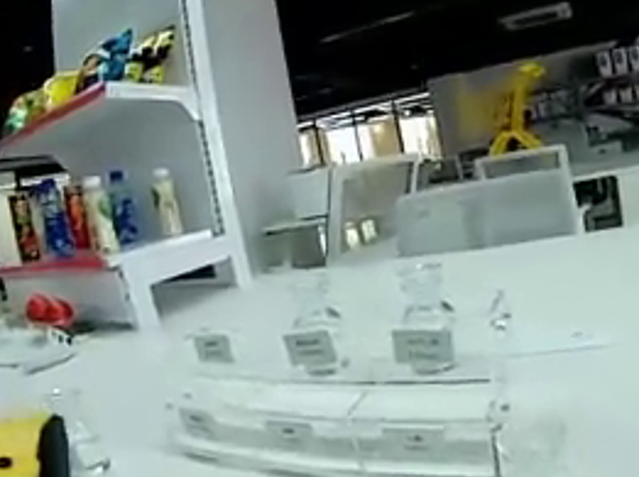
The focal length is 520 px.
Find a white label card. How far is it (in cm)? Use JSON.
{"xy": [419, 348], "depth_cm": 40.2}
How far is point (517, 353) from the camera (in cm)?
56.4
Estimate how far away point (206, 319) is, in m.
1.02
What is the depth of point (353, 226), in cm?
174.0
